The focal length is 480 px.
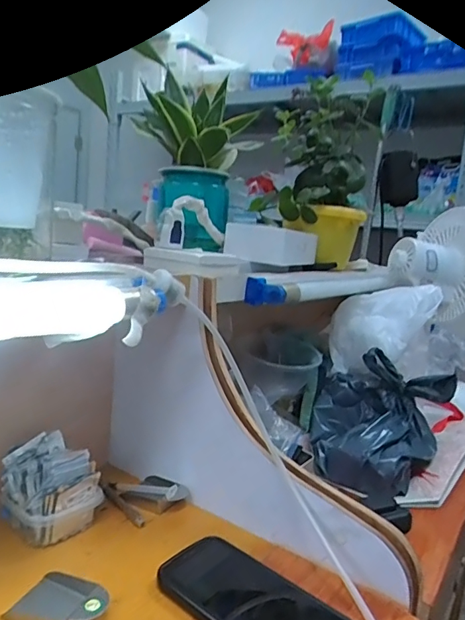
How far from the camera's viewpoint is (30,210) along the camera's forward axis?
35.8 centimetres

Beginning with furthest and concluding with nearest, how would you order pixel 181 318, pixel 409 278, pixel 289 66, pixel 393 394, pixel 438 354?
pixel 289 66
pixel 438 354
pixel 409 278
pixel 393 394
pixel 181 318

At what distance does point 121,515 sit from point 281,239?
1.281ft

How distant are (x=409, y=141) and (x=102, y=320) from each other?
942mm

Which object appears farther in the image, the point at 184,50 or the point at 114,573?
the point at 184,50

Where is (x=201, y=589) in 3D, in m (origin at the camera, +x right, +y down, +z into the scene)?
(-0.026, 0.231, 0.396)

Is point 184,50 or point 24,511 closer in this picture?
point 24,511

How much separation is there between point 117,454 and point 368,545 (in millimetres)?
325

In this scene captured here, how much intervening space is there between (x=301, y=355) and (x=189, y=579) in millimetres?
467

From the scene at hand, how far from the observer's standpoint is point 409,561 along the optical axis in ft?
1.36

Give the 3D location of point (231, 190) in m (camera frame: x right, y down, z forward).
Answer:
(-0.002, -0.186, 0.742)

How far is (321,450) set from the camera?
2.081 ft

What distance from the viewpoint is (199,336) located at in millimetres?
508

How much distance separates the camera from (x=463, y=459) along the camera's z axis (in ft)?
2.18

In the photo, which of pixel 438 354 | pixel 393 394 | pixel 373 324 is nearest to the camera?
pixel 393 394

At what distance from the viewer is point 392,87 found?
106.3cm

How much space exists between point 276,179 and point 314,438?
5.898 ft

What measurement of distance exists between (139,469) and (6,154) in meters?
0.41

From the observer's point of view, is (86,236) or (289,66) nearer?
(86,236)

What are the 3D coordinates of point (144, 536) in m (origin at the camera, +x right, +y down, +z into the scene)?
(-0.088, 0.226, 0.475)

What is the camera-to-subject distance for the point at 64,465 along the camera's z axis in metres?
0.46

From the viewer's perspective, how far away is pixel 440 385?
0.68 metres

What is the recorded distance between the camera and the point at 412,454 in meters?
0.61
